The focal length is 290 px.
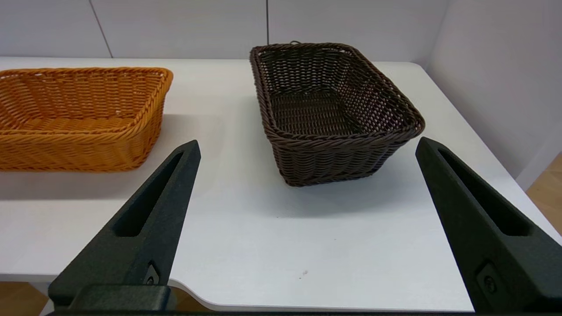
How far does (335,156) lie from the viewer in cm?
35.3

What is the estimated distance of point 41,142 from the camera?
371 mm

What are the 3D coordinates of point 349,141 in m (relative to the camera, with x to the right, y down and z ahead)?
(0.110, -0.031, 0.331)

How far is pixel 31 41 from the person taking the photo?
75.0 centimetres

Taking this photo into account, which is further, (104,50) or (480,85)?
(104,50)

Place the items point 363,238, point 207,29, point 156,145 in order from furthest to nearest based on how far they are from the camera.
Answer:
point 207,29, point 156,145, point 363,238

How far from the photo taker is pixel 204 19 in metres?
0.691

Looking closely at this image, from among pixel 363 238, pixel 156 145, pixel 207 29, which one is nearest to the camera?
pixel 363 238

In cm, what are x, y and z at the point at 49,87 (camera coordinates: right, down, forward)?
(-38.9, -15.3, 50.9)

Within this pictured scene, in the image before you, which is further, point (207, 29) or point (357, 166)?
point (207, 29)

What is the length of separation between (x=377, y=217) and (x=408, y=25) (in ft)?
1.810

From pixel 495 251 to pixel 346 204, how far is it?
321 millimetres

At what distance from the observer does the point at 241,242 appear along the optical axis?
348mm

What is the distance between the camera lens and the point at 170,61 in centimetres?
77.1

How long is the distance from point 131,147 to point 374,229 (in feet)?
1.153

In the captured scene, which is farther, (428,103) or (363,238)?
(428,103)

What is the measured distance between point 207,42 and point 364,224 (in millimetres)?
603

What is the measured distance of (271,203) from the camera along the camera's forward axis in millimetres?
394

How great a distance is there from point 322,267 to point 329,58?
0.417 m

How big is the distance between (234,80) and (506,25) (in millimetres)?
544

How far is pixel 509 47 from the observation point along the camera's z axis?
474 mm

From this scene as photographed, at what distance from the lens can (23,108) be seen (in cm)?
52.4

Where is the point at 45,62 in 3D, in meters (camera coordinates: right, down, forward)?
(-0.585, -0.293, 0.748)
